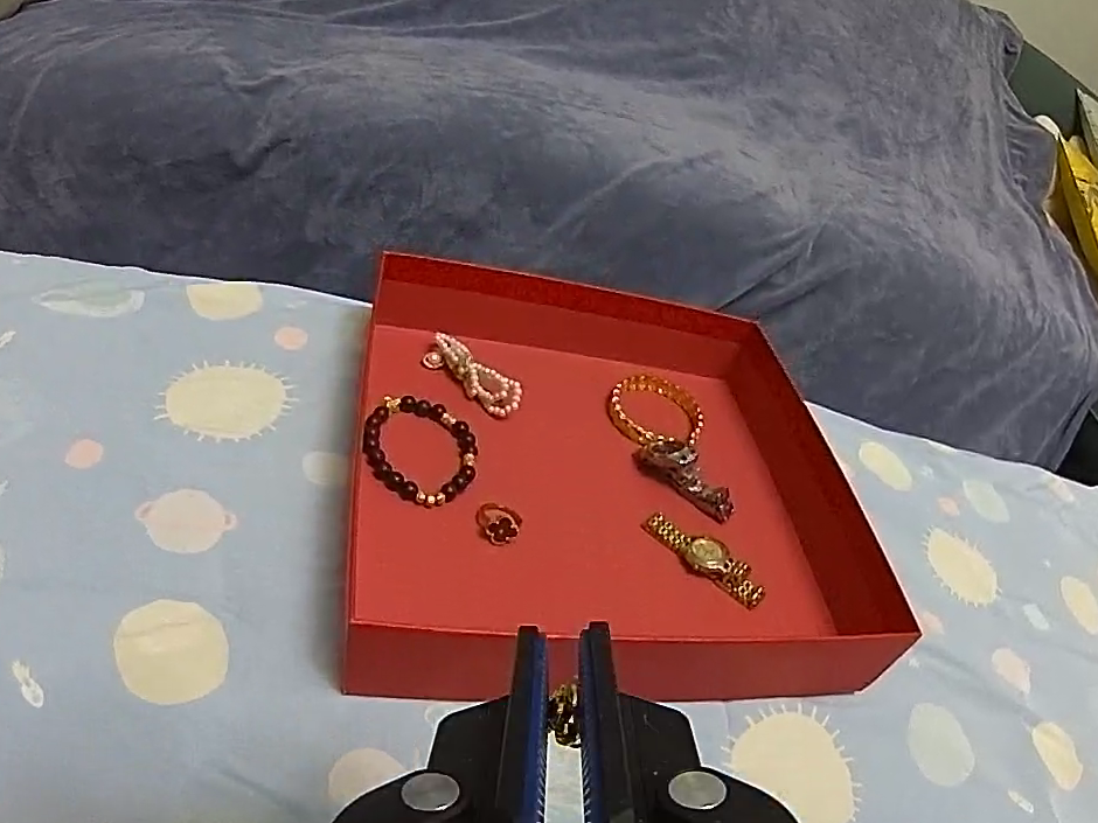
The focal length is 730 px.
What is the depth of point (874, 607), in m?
0.318
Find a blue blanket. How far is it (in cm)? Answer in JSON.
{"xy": [424, 16], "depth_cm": 93.2}
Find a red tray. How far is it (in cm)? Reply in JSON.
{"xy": [437, 606], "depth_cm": 28.7}
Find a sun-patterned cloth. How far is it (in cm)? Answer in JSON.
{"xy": [15, 633], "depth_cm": 20.8}
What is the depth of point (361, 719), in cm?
24.1
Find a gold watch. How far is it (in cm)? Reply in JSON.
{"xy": [703, 553], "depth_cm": 34.5}
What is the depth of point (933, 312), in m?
0.938
